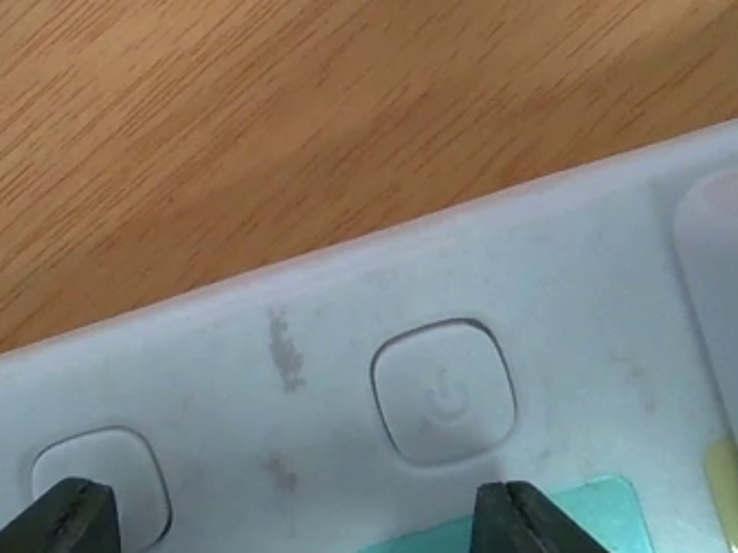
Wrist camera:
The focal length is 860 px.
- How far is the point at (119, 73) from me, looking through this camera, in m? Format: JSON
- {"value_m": 0.124}
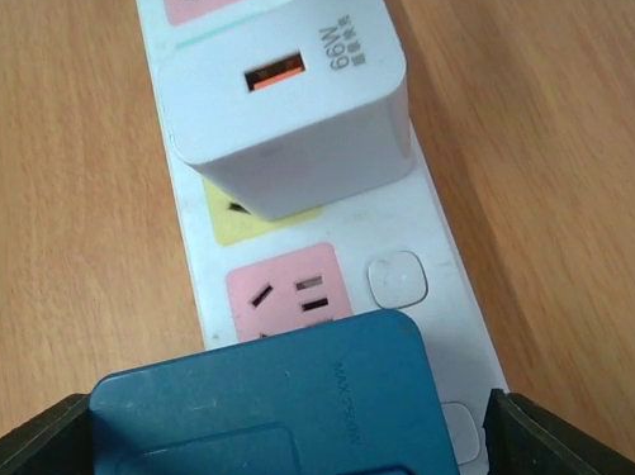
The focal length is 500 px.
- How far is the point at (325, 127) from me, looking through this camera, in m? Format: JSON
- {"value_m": 0.101}
